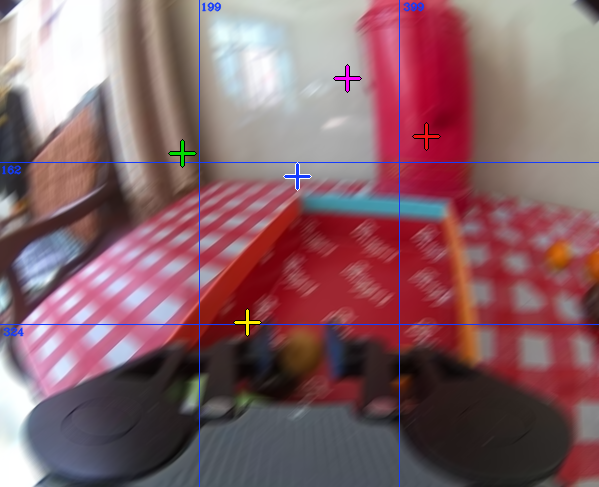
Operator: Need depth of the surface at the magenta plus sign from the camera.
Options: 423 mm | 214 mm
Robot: 423 mm
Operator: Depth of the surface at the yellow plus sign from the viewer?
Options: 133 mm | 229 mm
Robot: 229 mm
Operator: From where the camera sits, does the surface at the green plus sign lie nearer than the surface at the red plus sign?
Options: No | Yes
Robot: No
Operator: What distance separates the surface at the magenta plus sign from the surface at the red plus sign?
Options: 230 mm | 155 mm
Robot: 230 mm
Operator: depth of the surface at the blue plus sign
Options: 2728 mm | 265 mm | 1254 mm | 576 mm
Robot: 576 mm
